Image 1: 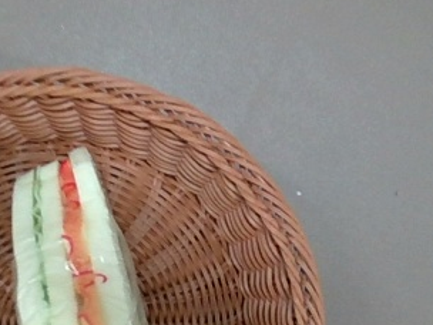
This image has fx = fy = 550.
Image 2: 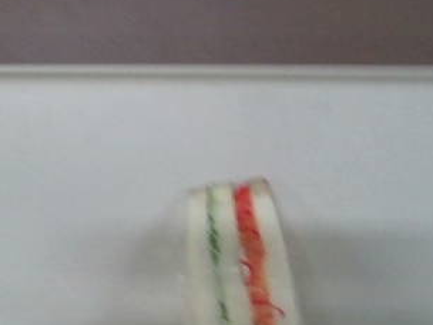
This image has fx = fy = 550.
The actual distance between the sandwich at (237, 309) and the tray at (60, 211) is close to 12 cm.
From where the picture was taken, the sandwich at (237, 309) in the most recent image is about 29 cm away.
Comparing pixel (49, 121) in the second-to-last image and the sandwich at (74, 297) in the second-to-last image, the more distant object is pixel (49, 121) in the second-to-last image.
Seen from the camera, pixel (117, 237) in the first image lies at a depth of 27 cm.
